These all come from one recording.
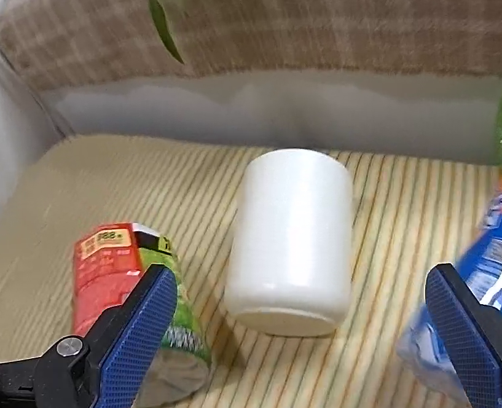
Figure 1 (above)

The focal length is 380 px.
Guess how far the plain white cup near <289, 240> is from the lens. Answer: The camera is 19.3 centimeters from the plain white cup near <289, 240>.
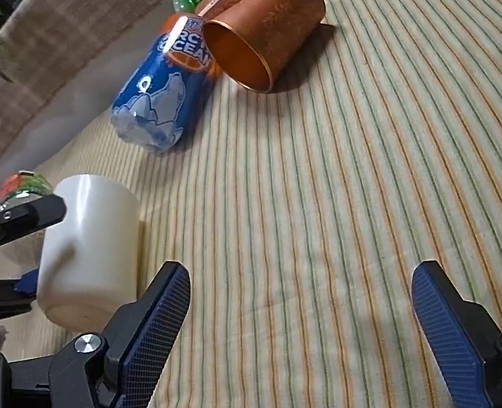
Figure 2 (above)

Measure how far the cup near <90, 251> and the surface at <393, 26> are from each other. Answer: They're about 26.5 centimeters apart.
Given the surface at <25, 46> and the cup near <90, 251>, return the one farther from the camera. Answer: It's the surface at <25, 46>.
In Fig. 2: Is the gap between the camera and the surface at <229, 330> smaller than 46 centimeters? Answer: yes
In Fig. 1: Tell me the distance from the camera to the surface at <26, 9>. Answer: Depth: 33.8 centimeters.
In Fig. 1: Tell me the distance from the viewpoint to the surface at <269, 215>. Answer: I'd estimate 20.5 centimeters.
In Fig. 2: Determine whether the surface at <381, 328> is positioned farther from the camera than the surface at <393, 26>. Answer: no
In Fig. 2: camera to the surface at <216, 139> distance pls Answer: Roughly 29.7 centimeters.
